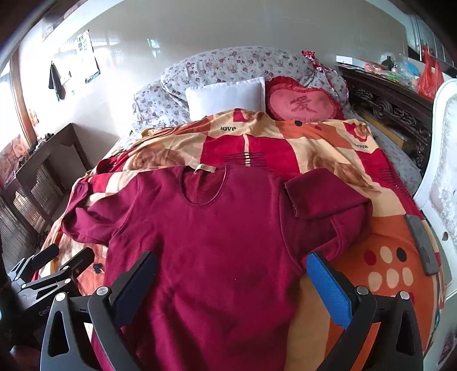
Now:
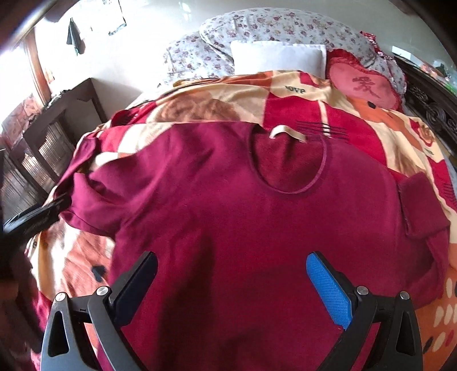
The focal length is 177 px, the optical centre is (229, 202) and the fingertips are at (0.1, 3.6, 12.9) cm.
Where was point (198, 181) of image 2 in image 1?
[154, 205]
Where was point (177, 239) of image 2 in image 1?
[143, 238]
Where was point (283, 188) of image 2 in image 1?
[198, 202]
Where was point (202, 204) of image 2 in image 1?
[157, 218]
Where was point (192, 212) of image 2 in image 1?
[151, 223]
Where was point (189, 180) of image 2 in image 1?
[149, 205]
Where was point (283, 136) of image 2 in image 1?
[200, 171]
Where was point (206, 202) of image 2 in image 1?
[159, 216]
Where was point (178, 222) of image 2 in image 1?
[144, 229]
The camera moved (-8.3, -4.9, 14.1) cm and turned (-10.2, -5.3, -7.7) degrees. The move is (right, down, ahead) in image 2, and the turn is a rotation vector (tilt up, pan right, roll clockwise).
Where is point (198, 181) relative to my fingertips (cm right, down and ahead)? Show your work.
In image 1: (154, 205)
Lens distortion: too large to triangulate
Estimated depth: about 21.3 cm
Right of the camera: about -3.9 cm
Down from the camera: about -2.6 cm
From the fingertips = (right, down, depth) - fingertips = (-3.9, -2.6, 21.3) - (0.1, 3.6, 12.9) = (-4.0, -6.2, 8.4) cm
Would the fingertips close on that exact spot? no
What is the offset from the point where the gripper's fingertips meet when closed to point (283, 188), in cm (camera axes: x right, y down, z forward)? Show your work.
In image 1: (198, 202)
Lens distortion: small
Without the rotation = (198, 202) rotated by (10.2, 5.3, 7.7) degrees = (217, 167)
Shift in x = 217 - 283 = -66 px
Pixels from centre = 217 - 229 = -12 px
Depth = (focal length * move right - pixels from centre * move ahead) / shift = (177 * (-8.3) - (-12) * 14.1) / (-66) = (-1469.1 - (-169.2)) / (-66) = -1299.9 / (-66) = 19.7 cm
Right of the camera: about 6.2 cm
Down from the camera: about -1.7 cm
From the fingertips = (right, down, depth) - fingertips = (6.2, -1.7, 19.7) - (0.1, 3.6, 12.9) = (6.1, -5.3, 6.8) cm
Would the fingertips close on that exact spot? no
